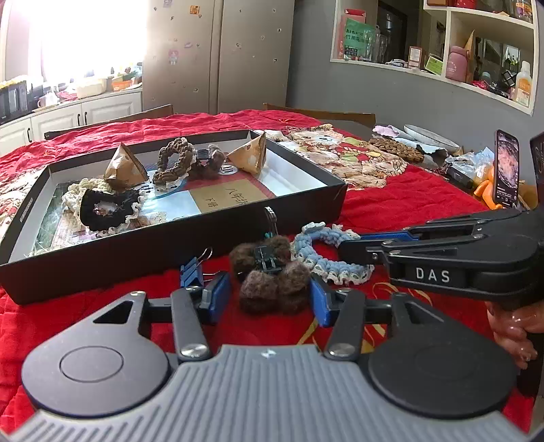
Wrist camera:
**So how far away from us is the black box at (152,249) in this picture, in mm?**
159 millimetres

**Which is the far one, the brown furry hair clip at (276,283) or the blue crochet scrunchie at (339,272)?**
the blue crochet scrunchie

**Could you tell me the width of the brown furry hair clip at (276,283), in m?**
0.039 metres

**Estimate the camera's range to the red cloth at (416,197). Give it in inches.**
12.6 inches

